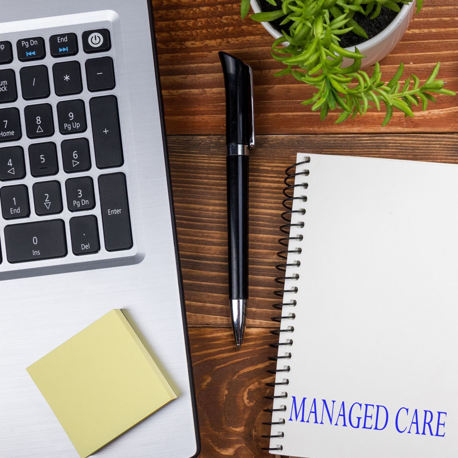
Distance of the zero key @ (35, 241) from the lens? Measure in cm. Approximately 29.7 centimetres.
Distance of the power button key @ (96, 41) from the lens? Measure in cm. Approximately 30.2 centimetres.
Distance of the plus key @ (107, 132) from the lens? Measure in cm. Approximately 30.0 centimetres.
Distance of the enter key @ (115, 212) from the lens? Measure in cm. Approximately 29.7 centimetres.
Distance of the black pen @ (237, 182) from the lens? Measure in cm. Approximately 32.4 centimetres.
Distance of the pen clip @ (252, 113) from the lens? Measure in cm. Approximately 32.6 centimetres.
